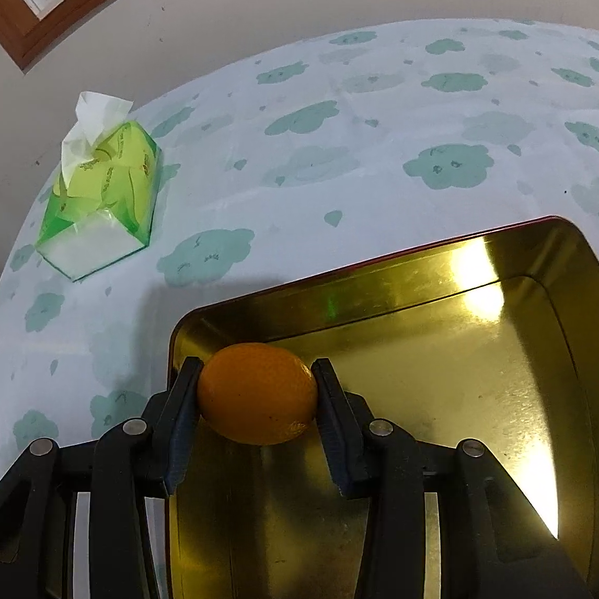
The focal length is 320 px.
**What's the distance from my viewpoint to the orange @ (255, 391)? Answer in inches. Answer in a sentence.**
The camera sees the orange @ (255, 391) at a depth of 3.5 inches.

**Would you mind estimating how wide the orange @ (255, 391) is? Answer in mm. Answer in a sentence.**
The physical width of the orange @ (255, 391) comes out to 37 millimeters.

